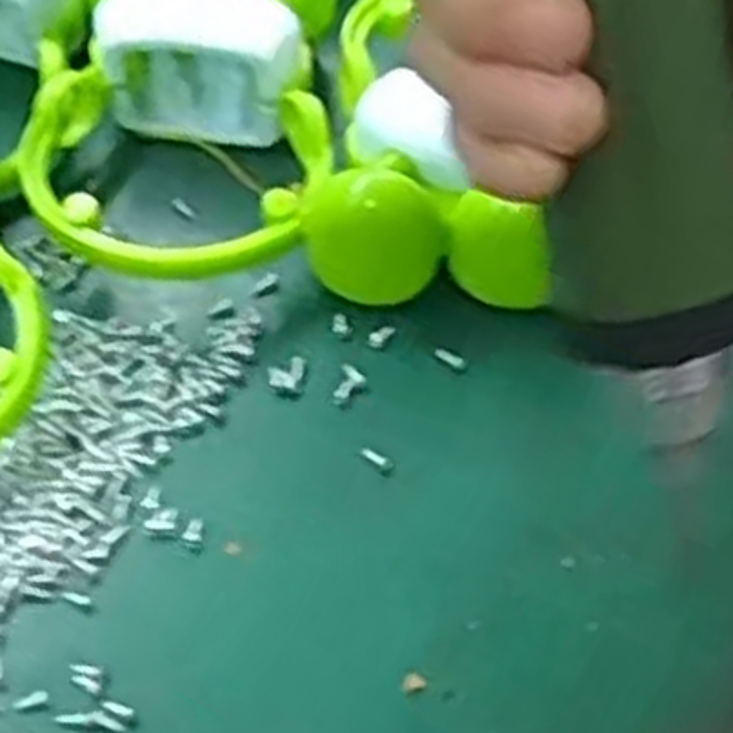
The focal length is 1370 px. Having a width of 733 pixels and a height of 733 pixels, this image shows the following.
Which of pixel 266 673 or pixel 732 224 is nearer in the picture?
pixel 732 224

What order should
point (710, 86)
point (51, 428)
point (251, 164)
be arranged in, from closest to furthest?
point (710, 86) < point (51, 428) < point (251, 164)

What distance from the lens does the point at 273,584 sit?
379 mm

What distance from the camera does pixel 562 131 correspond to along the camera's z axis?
0.836 ft

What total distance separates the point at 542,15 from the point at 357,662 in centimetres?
18.9

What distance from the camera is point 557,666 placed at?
37.1 centimetres

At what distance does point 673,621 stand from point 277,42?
0.21 metres

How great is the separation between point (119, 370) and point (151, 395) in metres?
0.01

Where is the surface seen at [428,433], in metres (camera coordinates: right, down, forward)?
(0.018, 0.020, 0.408)

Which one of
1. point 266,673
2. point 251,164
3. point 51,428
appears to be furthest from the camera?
point 251,164

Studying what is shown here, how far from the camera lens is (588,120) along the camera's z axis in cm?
25.3

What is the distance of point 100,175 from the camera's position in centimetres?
46.8

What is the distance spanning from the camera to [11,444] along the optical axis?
1.301 feet

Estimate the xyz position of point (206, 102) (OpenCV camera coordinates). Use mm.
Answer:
(-55, -90, 471)

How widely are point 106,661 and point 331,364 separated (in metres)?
0.12

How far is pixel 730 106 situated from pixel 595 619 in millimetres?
156

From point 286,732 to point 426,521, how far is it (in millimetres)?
74

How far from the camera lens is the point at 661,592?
0.38m

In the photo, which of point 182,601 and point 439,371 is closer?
point 182,601

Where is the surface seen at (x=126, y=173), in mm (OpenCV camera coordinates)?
(-82, -66, 466)

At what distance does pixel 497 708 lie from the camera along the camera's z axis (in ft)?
1.19

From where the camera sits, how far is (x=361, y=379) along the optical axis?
1.370 ft
